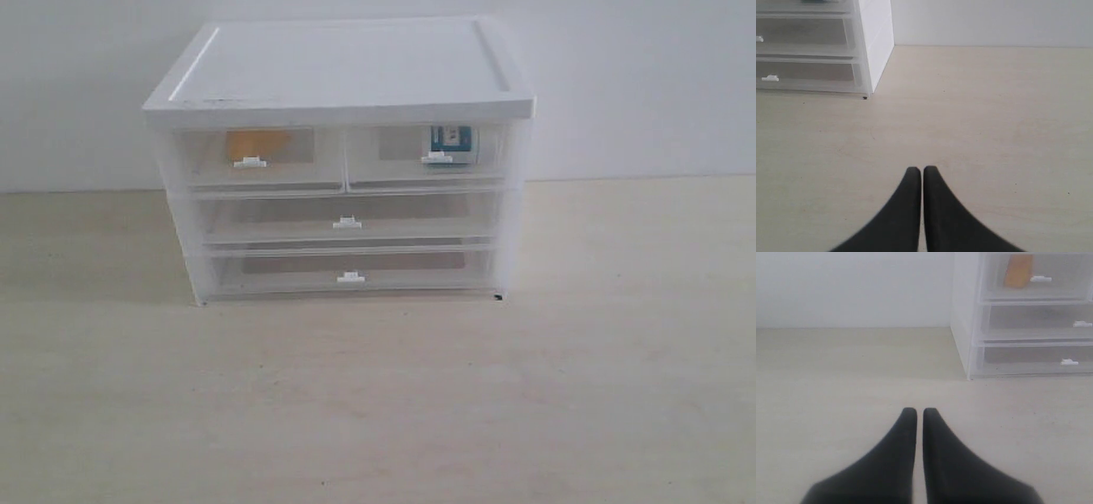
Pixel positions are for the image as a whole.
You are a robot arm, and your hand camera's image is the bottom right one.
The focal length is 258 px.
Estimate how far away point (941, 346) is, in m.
0.611
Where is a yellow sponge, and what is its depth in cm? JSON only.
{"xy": [1018, 271], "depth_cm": 39.4}
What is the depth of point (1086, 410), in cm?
41.8
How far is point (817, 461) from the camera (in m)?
0.339
